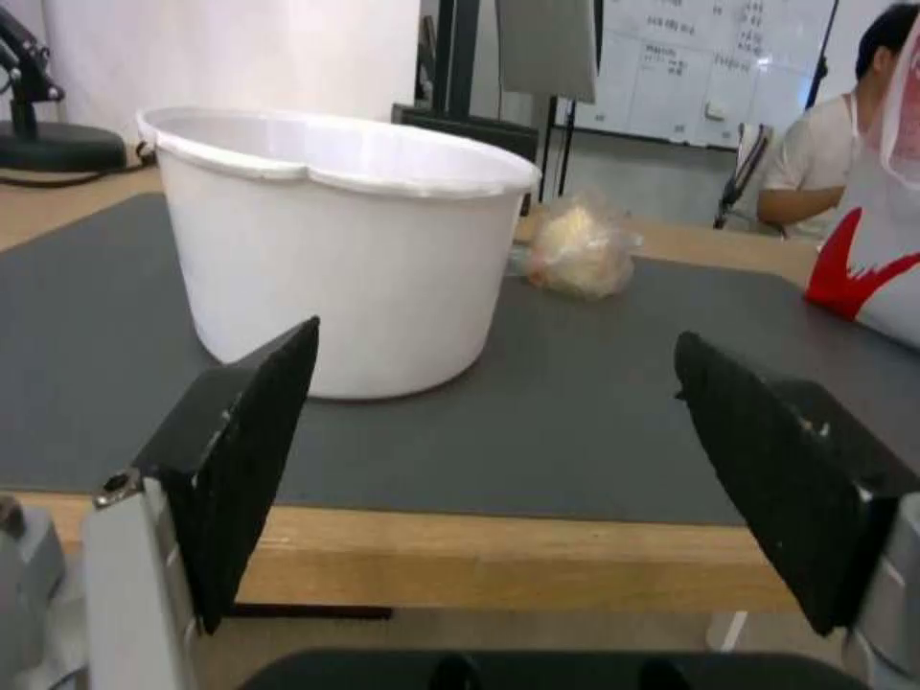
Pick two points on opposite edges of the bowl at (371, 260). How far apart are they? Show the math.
Physical size ~ 17.0 cm
Endpoints: (176, 241), (503, 274)
Apparent size = sqrt((503 - 176)**2 + (274 - 241)**2) = 329 px
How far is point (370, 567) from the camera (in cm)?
18.9
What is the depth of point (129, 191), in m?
0.494
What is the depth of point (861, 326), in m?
0.467
